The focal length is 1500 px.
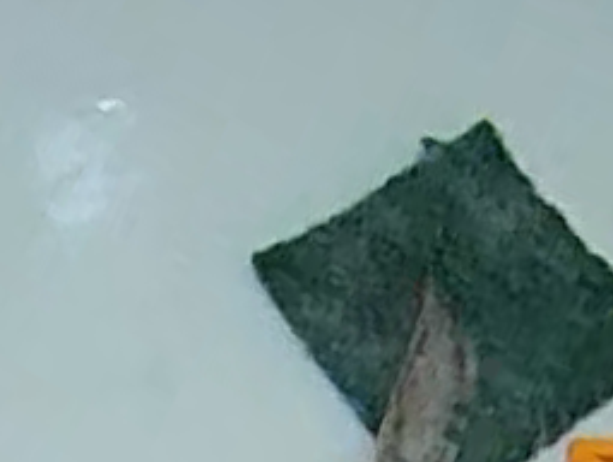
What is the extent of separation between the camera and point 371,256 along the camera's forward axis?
1.240ft

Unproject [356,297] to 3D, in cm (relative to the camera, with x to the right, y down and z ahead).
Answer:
(1.2, 1.6, 37.4)

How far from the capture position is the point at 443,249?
0.38 meters

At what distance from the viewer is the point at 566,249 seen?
39.2 centimetres

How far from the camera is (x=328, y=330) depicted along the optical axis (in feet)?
1.22

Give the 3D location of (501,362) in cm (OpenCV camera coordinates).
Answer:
(4.8, 3.2, 37.2)

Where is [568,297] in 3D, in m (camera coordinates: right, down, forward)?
(0.065, 0.017, 0.382)

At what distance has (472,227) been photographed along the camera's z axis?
1.263ft

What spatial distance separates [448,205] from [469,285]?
0.02 m

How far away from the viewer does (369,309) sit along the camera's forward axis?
1.222ft

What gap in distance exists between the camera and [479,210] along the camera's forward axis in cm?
38.9

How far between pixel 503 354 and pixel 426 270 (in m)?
0.03

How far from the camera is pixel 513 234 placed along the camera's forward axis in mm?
387

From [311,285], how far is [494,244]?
1.89 inches

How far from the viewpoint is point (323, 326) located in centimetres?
37.2

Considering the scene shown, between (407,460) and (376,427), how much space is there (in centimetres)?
1.1

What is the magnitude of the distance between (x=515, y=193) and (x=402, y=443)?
0.08 metres

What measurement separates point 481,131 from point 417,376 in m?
0.07
